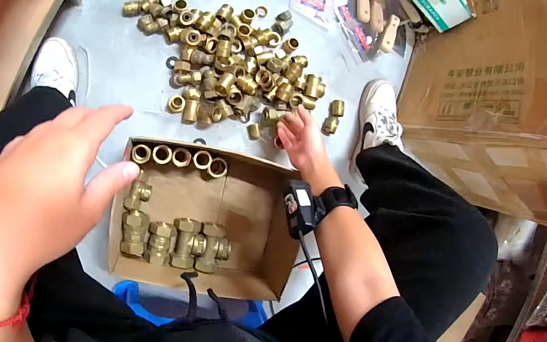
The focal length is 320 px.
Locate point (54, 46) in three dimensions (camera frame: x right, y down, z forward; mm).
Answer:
(-363, -228, 422)

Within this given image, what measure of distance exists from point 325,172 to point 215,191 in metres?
0.225

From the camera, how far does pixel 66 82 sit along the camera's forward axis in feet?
1.388

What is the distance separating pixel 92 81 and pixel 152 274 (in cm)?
36.8

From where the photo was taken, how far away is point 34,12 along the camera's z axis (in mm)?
346

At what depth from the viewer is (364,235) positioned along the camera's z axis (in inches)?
13.09

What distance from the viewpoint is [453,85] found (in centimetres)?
57.8

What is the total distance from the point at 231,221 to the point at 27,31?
508mm

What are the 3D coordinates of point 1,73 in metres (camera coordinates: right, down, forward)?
(-0.401, -0.163, 0.334)

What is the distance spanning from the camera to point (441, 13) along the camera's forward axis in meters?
0.579

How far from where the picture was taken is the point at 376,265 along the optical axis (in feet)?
1.000

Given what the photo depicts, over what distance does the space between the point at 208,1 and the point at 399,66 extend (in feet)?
1.569

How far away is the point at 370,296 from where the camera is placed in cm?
27.9

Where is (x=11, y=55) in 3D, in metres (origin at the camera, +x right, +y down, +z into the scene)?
(-0.386, -0.192, 0.339)

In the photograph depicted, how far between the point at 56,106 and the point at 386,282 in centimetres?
51.5

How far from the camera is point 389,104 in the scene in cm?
65.9

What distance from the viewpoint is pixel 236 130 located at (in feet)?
1.948
